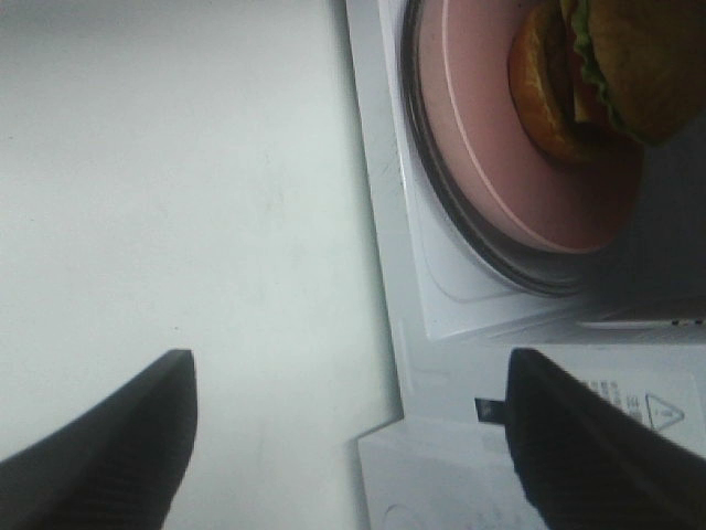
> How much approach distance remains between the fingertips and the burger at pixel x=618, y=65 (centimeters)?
20.6
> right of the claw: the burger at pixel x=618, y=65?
Yes.
